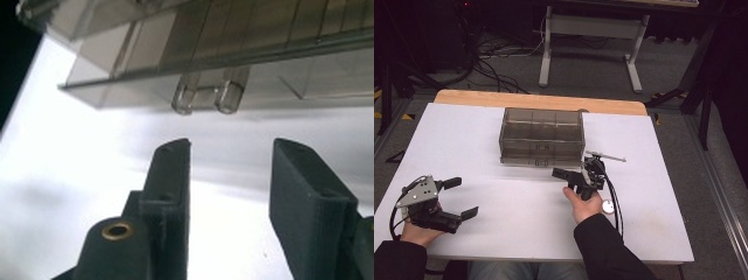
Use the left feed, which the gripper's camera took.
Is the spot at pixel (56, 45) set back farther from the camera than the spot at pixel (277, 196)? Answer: Yes.
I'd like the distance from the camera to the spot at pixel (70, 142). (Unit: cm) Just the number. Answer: 34.3
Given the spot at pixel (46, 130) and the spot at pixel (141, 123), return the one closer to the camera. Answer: spot at pixel (141, 123)
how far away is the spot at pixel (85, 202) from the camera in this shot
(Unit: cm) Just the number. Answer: 28.8
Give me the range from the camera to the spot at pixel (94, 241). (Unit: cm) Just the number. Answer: 6.6
